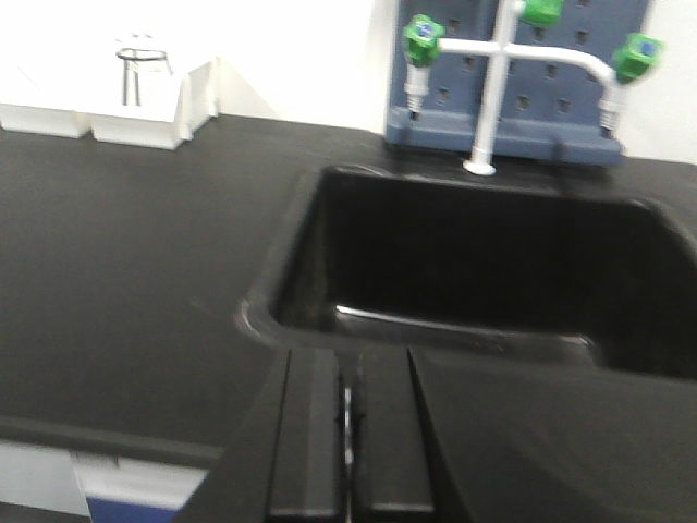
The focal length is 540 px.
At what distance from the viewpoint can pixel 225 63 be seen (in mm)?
976

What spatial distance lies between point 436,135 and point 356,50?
0.696ft

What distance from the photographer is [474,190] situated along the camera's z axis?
80.6 centimetres

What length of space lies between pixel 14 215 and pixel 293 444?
0.679 m

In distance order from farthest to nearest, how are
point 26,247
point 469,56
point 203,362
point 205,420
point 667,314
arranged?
point 469,56 > point 667,314 > point 26,247 > point 203,362 > point 205,420

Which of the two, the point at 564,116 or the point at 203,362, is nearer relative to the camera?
the point at 203,362

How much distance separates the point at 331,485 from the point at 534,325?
85.5 cm

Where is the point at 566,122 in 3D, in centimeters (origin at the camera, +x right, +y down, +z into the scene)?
(37.3, -21.0, 92.5)

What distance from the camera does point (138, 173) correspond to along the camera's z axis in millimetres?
763

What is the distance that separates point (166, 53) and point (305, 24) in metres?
0.239

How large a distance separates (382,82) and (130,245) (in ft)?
1.818

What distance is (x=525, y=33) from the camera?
84.3 centimetres

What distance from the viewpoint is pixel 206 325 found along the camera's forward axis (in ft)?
1.606

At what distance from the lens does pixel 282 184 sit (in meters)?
0.767

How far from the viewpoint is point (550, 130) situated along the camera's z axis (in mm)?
903

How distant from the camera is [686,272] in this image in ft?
2.180

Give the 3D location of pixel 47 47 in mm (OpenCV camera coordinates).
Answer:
(-526, -347, 947)

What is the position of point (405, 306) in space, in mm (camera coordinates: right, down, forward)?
(94, 102, 887)

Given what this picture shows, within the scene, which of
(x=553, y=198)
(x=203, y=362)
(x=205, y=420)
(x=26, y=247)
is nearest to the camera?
(x=205, y=420)

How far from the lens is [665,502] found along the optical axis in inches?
14.14

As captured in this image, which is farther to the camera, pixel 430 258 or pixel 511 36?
pixel 430 258

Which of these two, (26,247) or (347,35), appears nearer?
(26,247)

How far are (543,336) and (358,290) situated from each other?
1.006ft
